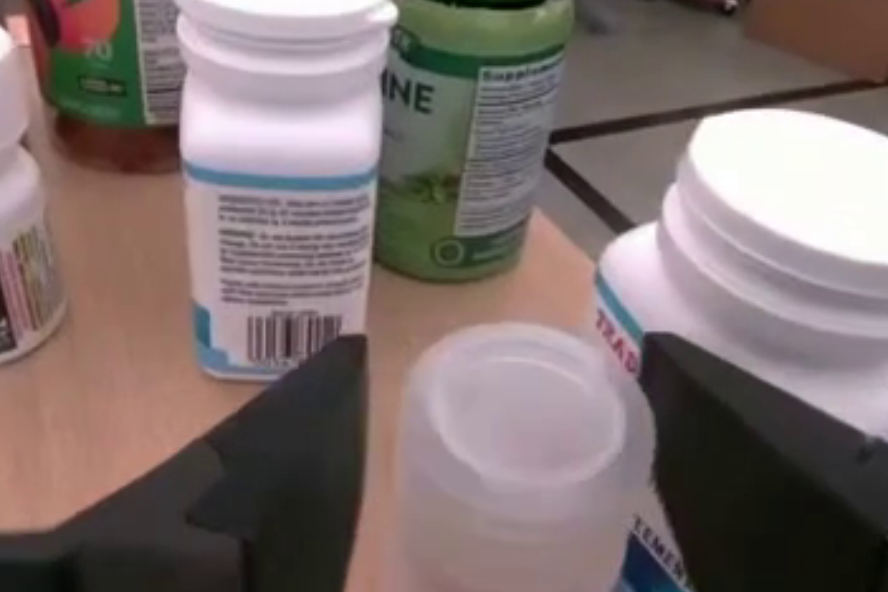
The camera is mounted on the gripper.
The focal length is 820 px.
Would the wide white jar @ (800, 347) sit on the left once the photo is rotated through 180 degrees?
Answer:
Yes
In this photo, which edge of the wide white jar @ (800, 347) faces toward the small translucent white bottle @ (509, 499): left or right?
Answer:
Left
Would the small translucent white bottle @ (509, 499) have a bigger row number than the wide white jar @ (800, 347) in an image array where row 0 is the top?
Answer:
Yes
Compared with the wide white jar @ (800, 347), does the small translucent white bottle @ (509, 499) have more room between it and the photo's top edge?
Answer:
Yes
